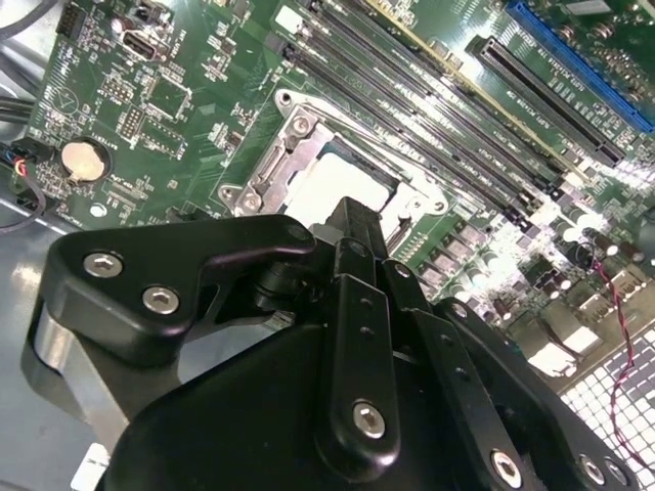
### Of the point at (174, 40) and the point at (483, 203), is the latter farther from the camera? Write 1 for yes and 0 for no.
1

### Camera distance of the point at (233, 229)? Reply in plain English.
99 mm from the camera.

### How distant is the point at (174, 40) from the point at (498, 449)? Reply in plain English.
About 192 mm apart.

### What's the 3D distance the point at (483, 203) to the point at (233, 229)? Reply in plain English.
I'd say 157 mm.

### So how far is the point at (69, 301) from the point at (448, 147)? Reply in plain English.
~177 mm

